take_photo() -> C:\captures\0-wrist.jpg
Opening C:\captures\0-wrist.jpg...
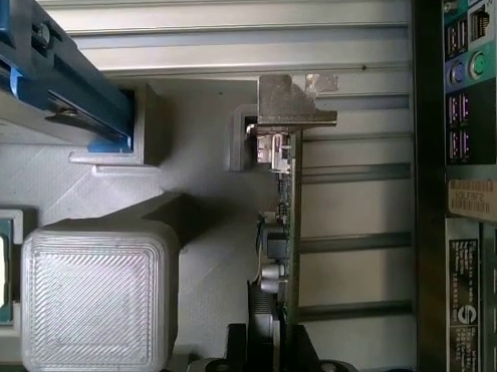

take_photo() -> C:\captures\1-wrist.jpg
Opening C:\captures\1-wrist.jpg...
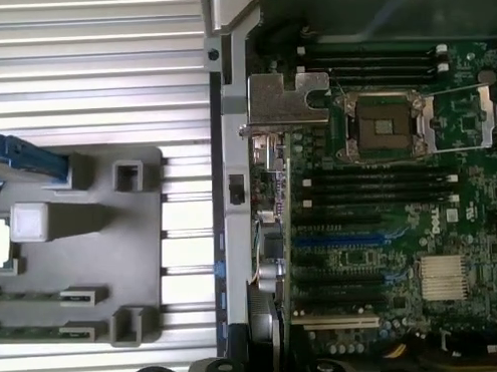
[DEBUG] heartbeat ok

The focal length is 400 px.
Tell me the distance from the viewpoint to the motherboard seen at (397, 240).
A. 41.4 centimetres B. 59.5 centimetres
A
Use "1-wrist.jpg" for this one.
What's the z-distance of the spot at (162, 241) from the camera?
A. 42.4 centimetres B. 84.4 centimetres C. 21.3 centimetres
A
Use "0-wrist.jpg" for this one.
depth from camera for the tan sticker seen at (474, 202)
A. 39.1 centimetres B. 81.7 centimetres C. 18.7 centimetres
C
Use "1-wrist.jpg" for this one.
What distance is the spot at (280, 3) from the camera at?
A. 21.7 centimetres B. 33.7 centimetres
B
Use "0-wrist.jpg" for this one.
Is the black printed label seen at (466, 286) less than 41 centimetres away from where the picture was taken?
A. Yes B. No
A
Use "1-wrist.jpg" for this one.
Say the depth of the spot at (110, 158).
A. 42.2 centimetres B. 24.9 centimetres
A
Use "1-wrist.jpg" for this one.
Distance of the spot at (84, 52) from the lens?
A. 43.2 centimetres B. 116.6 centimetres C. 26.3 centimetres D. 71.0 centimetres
A
